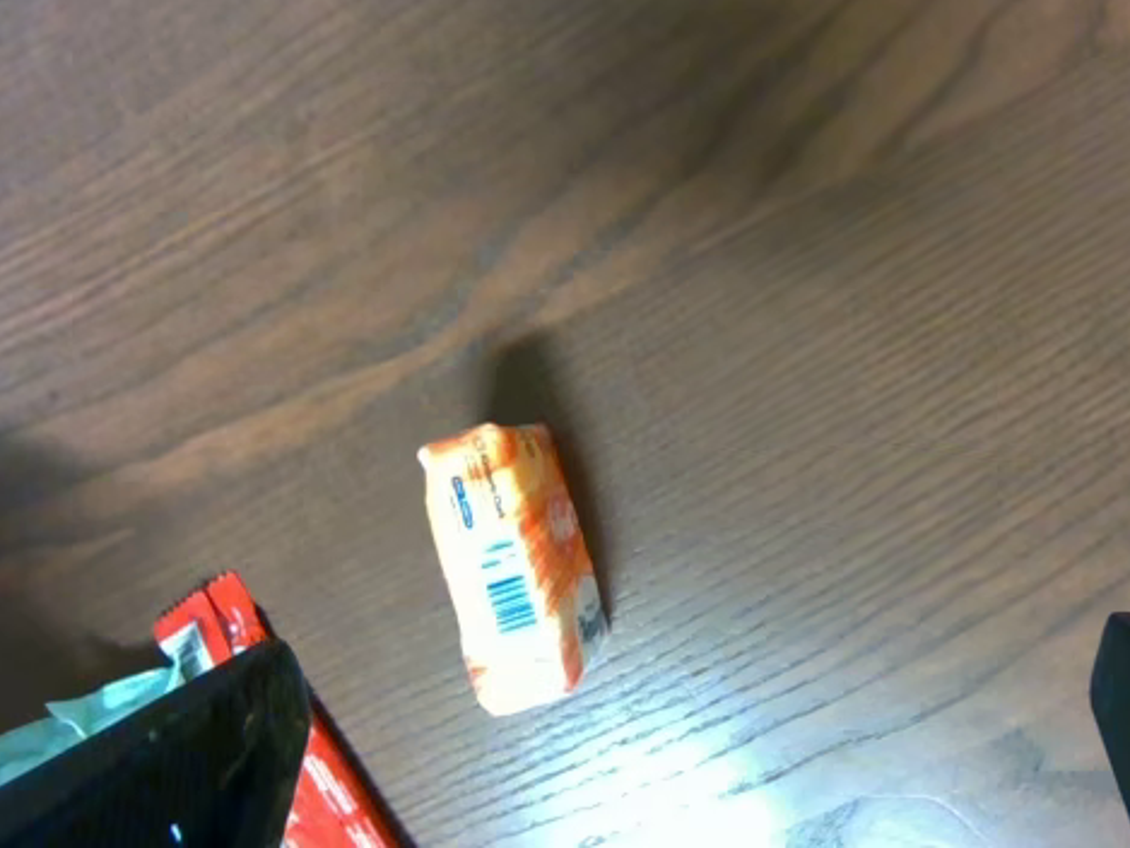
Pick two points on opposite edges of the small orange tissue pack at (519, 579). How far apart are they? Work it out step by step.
Actual size ≈ 7.4 cm
Opposite edges: (481, 428), (550, 699)
Apparent size = √((550 - 481)² + (699 - 428)²) = 280 px
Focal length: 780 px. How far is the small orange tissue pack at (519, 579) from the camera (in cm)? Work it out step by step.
Distance = focal length × actual size / apparent size = 780 × 7.4 / 280 = 20.6 cm
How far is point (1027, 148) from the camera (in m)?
0.25
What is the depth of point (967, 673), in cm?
24.6
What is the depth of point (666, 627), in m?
0.25
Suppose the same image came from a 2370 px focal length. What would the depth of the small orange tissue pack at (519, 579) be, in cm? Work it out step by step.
Distance = focal length × actual size / apparent size = 2370 × 7.4 / 280 = 62.6 cm
